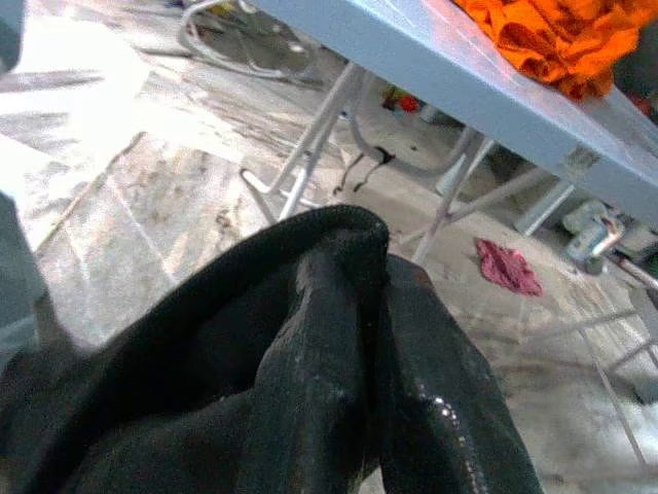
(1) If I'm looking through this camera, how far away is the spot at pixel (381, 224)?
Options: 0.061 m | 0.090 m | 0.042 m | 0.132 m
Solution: 0.090 m
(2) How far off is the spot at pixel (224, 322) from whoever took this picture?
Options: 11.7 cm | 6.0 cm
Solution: 11.7 cm
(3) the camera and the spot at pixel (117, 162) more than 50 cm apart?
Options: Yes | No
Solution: Yes
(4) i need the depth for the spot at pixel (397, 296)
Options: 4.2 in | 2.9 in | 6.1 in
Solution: 2.9 in
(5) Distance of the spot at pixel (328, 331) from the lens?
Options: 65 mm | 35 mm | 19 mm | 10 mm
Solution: 65 mm
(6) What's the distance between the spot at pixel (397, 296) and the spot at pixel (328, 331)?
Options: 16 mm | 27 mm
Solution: 16 mm
